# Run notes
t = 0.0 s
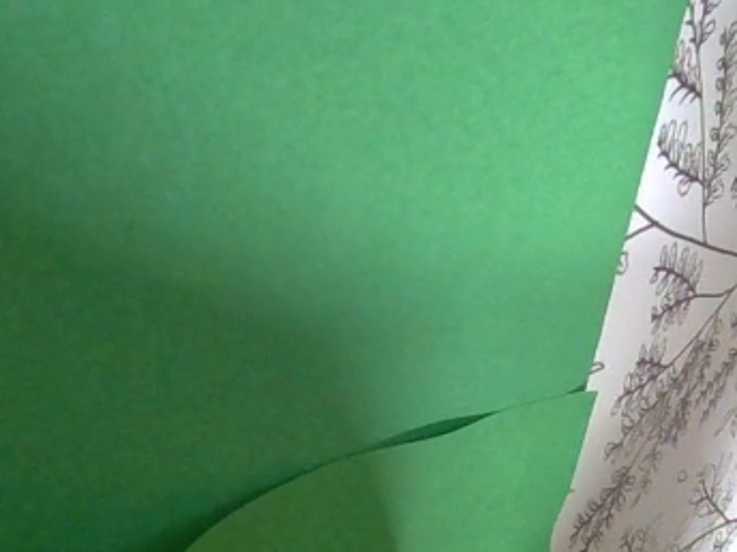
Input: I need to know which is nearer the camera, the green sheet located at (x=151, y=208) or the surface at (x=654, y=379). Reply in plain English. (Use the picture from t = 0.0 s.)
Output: Looks like the green sheet located at (x=151, y=208).
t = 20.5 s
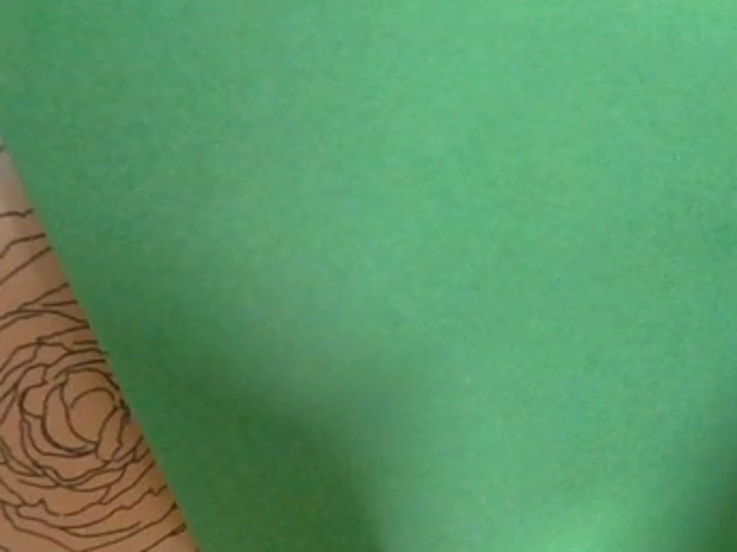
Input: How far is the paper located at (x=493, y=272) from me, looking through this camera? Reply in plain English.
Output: Approximately 8.9 cm.
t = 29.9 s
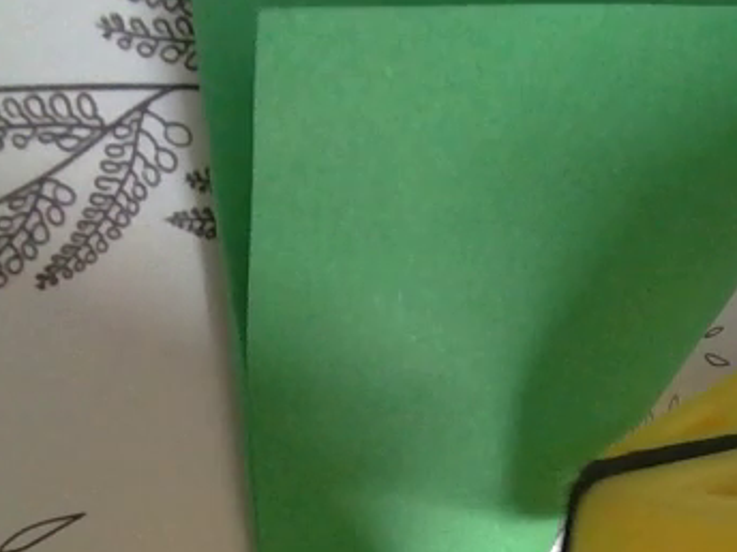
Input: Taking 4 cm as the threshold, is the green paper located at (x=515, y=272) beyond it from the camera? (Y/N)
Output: Y
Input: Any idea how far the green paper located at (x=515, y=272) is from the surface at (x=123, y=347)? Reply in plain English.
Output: Looks like 3.9 cm.
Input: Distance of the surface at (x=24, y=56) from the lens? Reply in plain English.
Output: Around 6.4 cm.
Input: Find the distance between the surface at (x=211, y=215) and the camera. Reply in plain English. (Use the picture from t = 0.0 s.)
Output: Depth: 6.4 cm.
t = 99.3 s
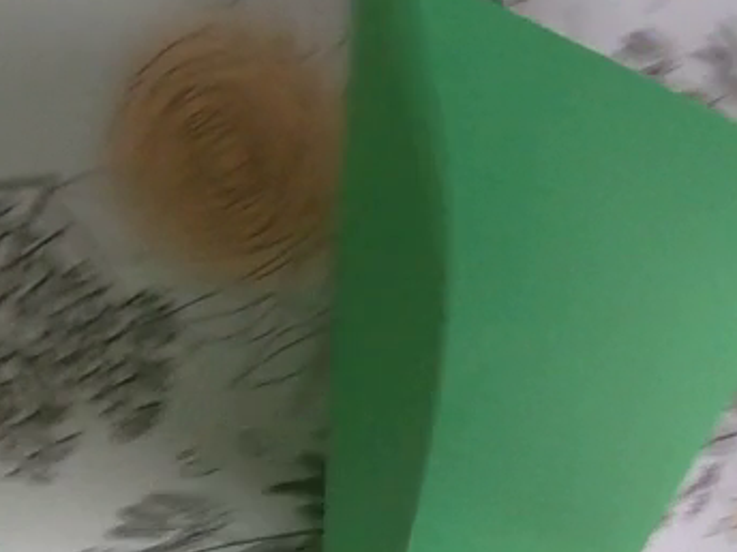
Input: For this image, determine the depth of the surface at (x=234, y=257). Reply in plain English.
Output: Depth: 13.6 cm.
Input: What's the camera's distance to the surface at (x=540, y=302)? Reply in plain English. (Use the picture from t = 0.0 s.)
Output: About 9.8 cm.
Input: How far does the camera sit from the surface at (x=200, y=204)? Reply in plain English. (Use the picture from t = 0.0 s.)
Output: Approximately 6.3 cm.
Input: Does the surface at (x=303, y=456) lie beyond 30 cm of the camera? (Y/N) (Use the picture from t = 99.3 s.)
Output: N
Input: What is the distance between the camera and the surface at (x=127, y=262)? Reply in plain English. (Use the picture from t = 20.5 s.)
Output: About 7.4 cm from the camera.
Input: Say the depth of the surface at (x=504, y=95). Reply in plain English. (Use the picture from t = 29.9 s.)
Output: Estimated at 8.1 cm.
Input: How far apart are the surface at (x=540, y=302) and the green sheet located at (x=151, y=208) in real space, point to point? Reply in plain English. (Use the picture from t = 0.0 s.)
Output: Approximately 5.3 cm.
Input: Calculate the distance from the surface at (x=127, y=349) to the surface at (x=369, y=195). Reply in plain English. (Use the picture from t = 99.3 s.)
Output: Just about 4.8 cm.
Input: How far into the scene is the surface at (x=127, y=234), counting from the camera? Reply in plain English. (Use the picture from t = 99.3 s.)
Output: 12.6 cm.
